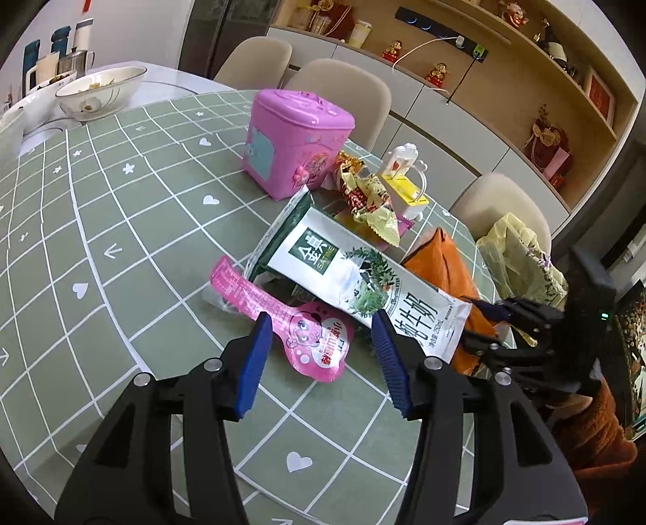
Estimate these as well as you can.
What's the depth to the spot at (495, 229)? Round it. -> 14 inches
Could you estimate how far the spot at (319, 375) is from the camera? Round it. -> 5 inches
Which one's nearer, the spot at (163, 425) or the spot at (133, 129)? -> The spot at (163, 425)
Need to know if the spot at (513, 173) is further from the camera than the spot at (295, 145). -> Yes
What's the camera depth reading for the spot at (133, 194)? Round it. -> 7 inches
